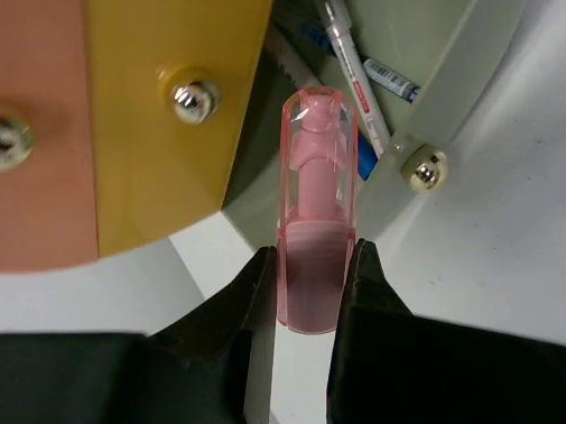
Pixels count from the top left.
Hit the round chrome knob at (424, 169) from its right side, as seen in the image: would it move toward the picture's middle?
Yes
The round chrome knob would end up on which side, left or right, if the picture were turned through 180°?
Left
